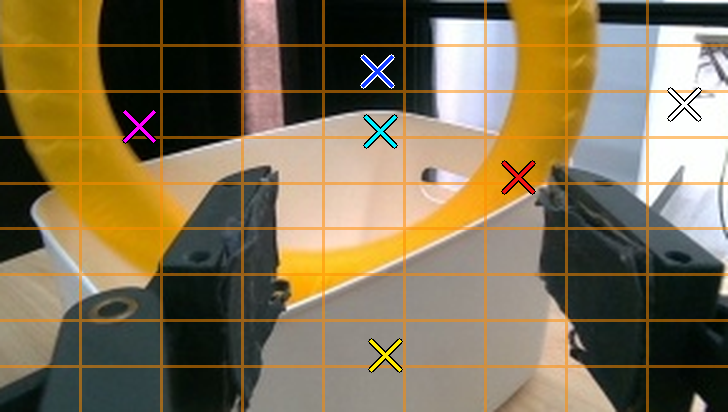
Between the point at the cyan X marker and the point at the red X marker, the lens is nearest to the point at the red X marker.
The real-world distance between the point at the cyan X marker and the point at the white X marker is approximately seventy-four inches.
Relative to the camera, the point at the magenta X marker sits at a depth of fifty-three inches.
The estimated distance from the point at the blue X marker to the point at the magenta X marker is twenty-six inches.
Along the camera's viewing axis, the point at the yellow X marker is nine inches out.
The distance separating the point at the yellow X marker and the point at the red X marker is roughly four inches.
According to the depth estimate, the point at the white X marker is seventy-five inches from the camera.
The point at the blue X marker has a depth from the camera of sixty-two inches.
